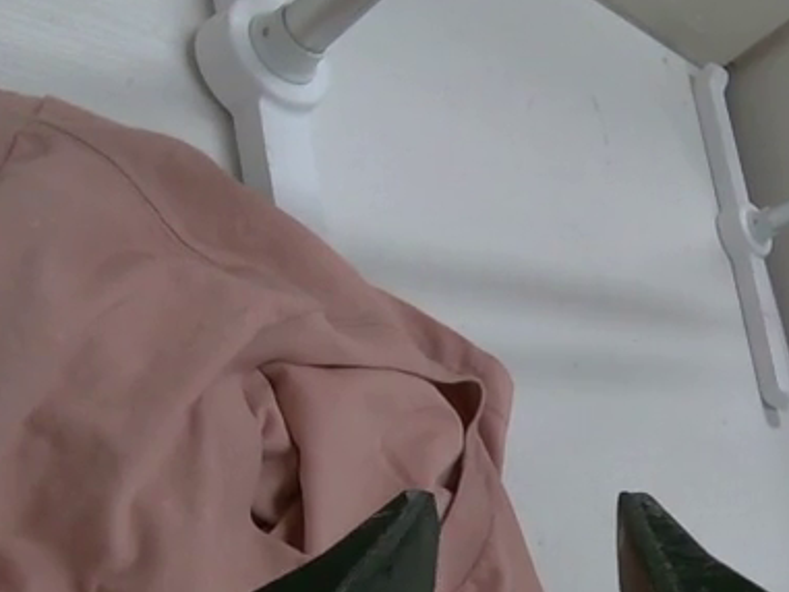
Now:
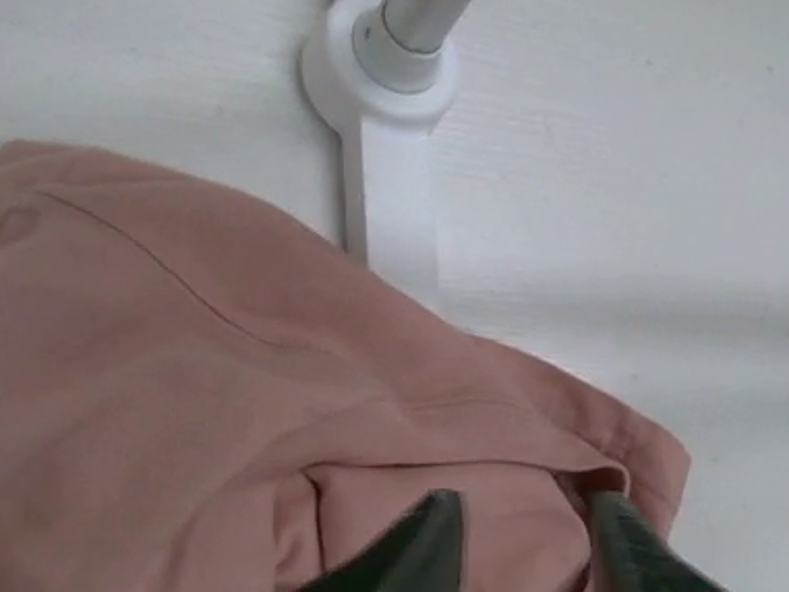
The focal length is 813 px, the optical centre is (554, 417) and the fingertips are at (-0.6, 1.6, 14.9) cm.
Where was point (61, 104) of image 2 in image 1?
out of view
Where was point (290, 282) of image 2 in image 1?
[235, 221]
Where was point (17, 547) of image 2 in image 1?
[67, 406]
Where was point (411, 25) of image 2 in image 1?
[308, 29]
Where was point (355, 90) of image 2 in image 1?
[256, 75]
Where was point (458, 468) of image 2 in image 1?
[373, 371]
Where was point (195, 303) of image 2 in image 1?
[165, 229]
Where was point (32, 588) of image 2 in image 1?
[85, 439]
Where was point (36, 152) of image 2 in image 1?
out of view
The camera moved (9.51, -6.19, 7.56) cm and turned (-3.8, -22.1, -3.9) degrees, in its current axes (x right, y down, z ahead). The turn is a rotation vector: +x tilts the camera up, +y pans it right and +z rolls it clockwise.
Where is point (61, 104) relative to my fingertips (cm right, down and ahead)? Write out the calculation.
Same point in image 1: out of view, so can't triangulate
Estimated depth ~ 27.6 cm
Right of the camera ~ -17.0 cm
Down from the camera ~ -10.8 cm
Offset = (right, down, depth) - fingertips = (-17.0, -10.8, 27.6) - (-0.6, 1.6, 14.9) = (-16.4, -12.4, 12.7) cm
If I closed now, would that point be between the fingertips? no
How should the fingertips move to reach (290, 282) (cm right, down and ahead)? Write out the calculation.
Same point in image 1: (235, 221)
Lens distortion: small
Corrected for the turn = (235, 221) rotated by (3.8, 22.1, 3.9) degrees = (576, 168)
Shift in x = 576 - 290 = 286 px
Pixels from centre = 576 - 554 = 22 px
Depth = (focal length * move right - pixels from centre * move ahead) / shift = (813 * 9.51 - 22 * 7.56) / 286 = (7731.63 - 166.32) / 286 = 7565.31 / 286 = 26.5 cm
Right of the camera = (x - centre x) * depth / focal length = (290 - 554) * 26.5 / 813 = -8.6 cm
Down from the camera = (y - centre y) * depth / focal length = (282 - 417) * 26.5 / 813 = -4.4 cm
Offset = (right, down, depth) - fingertips = (-8.6, -4.4, 26.5) - (-0.6, 1.6, 14.9) = (-8.0, -6.0, 11.6) cm
If I closed now, would that point be between the fingertips? no
